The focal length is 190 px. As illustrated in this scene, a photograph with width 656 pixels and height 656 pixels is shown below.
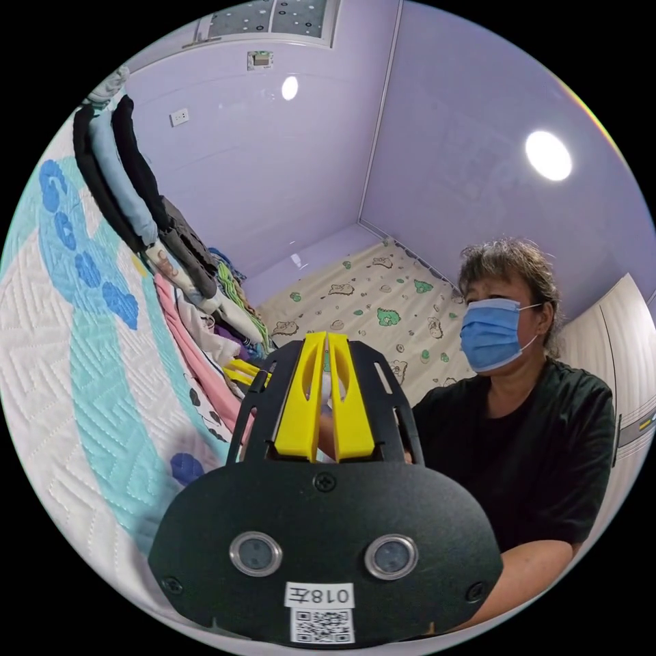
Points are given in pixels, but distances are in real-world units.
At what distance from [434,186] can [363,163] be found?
98.0cm

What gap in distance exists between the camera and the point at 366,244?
8.264 ft

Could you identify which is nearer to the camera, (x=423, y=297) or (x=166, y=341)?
(x=166, y=341)

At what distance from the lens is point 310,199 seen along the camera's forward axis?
1.95 m

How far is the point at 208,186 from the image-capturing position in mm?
1146

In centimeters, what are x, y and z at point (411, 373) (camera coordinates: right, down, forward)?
(78.4, 37.7, 175.9)

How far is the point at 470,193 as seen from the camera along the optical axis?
137.0cm

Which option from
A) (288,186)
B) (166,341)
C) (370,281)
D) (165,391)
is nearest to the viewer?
(165,391)

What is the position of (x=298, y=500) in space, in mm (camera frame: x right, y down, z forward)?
(-9, 47, 43)

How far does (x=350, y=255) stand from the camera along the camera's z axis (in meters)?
2.39

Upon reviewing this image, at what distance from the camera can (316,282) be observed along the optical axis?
7.247 feet

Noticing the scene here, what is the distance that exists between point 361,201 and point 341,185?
526mm

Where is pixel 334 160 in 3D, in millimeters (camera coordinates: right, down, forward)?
(52, -1979, 1671)

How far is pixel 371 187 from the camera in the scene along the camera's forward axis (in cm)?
223.6

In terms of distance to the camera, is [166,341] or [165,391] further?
[166,341]

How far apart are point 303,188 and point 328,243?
886 millimetres

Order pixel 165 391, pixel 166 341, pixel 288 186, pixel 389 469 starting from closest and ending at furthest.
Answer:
pixel 389 469 → pixel 165 391 → pixel 166 341 → pixel 288 186

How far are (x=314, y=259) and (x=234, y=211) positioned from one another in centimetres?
118.4

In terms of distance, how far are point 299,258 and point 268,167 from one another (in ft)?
4.05

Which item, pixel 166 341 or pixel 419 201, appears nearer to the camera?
pixel 166 341

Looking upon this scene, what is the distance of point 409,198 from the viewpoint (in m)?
1.95

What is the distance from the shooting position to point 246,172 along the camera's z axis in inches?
49.86

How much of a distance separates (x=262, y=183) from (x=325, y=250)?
1.23 meters
